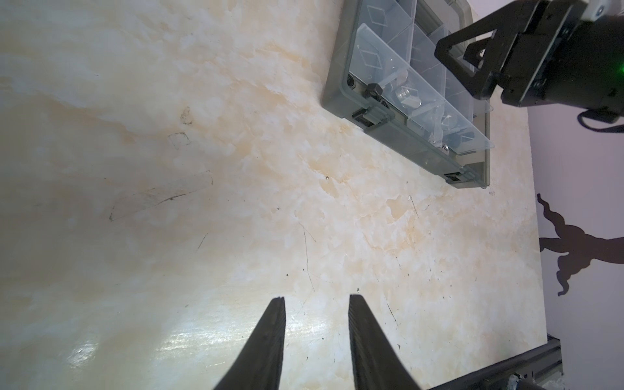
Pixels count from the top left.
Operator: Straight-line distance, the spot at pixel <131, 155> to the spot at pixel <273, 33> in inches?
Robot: 6.8 inches
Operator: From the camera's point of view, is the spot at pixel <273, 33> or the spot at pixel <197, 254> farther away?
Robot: the spot at pixel <273, 33>
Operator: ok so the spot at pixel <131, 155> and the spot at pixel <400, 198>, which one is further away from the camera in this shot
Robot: the spot at pixel <400, 198>
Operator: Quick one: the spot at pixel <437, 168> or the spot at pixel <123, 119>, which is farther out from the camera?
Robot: the spot at pixel <437, 168>
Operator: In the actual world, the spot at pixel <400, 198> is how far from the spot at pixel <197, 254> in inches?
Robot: 9.9 inches
